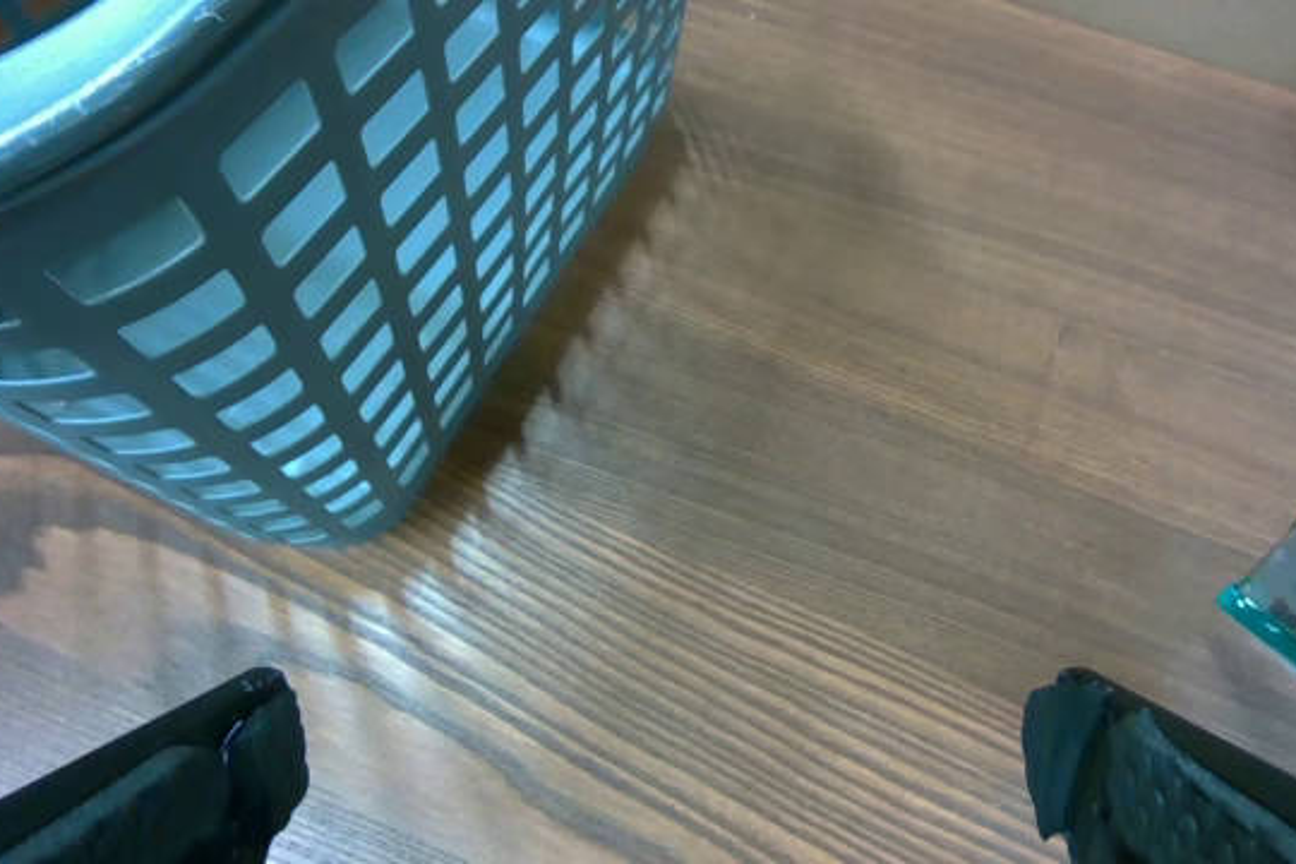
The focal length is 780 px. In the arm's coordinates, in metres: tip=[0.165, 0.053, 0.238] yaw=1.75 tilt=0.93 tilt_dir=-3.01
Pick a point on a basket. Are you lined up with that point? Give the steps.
Basket: pixel (260, 202)
Spot straight below the gripper: (635, 795)
Gap right in the image ~ -0.087 m
Gap up in the image ~ 0.105 m
Image right, in the arm's axes = (cos(yaw), sin(yaw)) = (cos(1.75), sin(1.75)) = (-0.178, 0.984)
Image up, in the arm's axes = (-sin(yaw), cos(yaw)) = (-0.984, -0.178)
Move = gap right * image right + gap up * image up = -0.087 * (-0.178, 0.984) + 0.105 * (-0.984, -0.178) = (-0.088, -0.104) m
Goal = tip + move = (0.165, 0.053) + (-0.088, -0.104) = (0.077, -0.051) m
Distance to move = sqrt((-0.088)**2 + (-0.104)**2) = 0.136 m
Lined up (within 0.02 m)? 0.136 >= 0.02, so no
